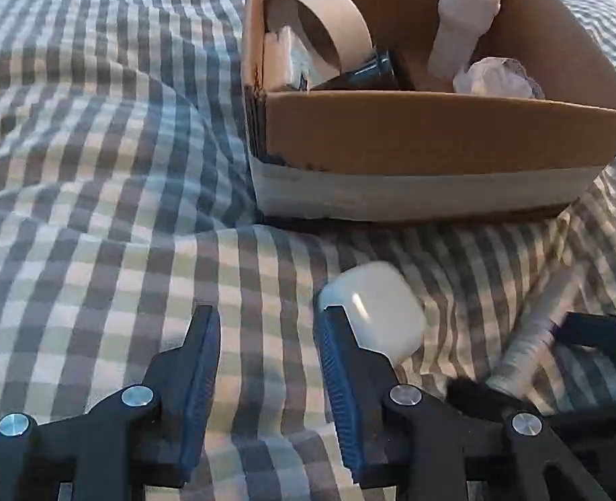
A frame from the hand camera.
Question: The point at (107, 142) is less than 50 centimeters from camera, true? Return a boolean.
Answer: true

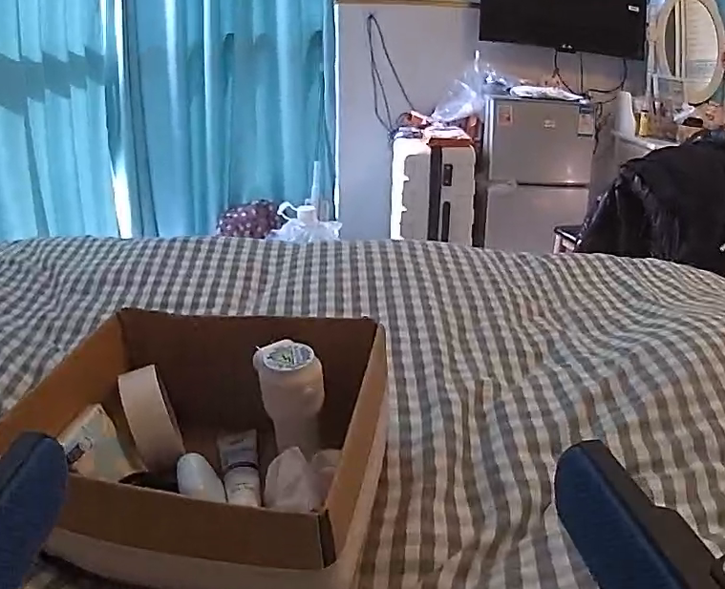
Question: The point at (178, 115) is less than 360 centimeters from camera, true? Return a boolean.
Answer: true

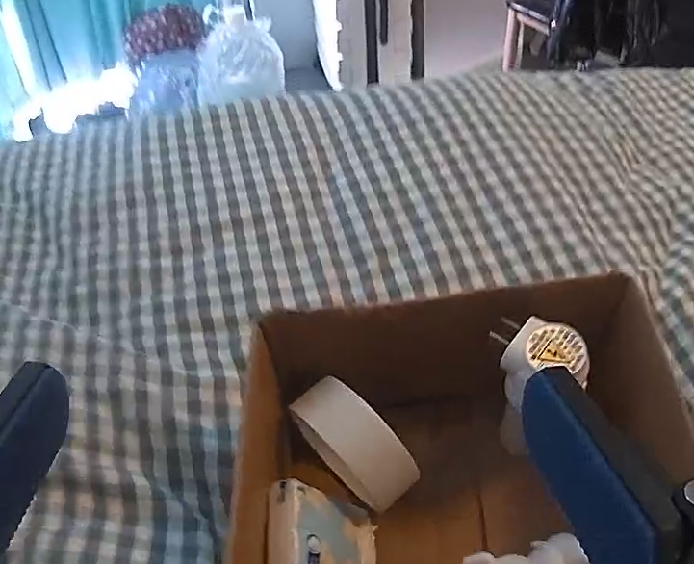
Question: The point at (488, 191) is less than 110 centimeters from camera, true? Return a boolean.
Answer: true

